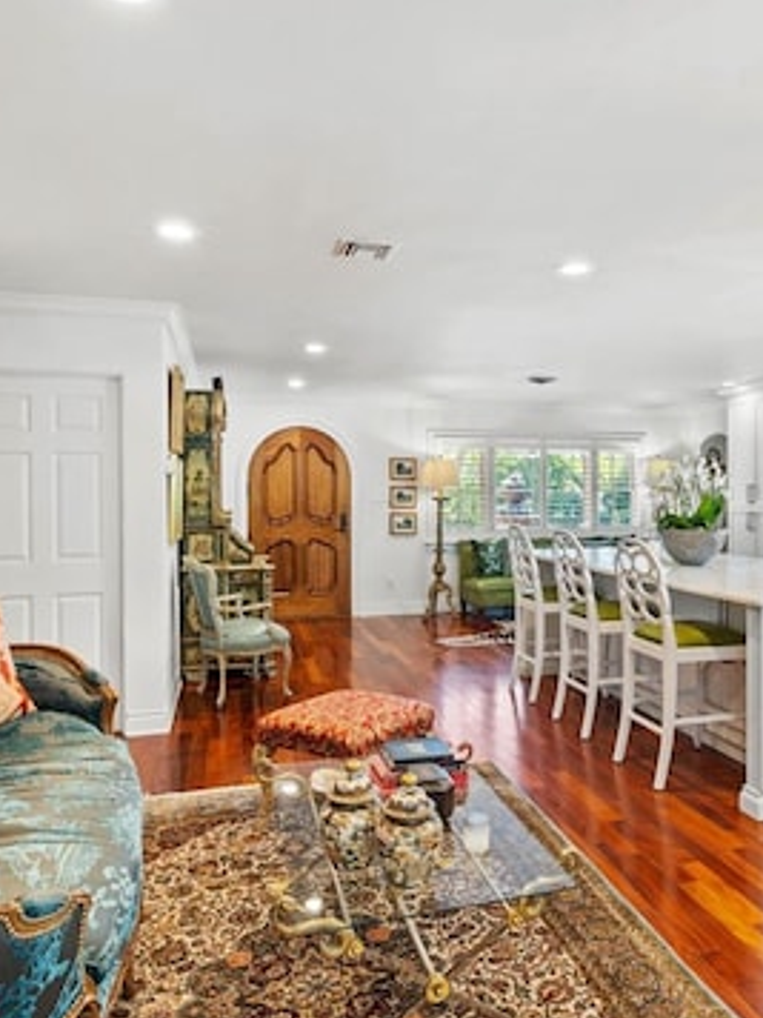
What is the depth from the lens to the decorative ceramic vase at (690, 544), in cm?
455.5
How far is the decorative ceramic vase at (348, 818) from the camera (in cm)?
216.6
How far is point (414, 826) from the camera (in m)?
2.10
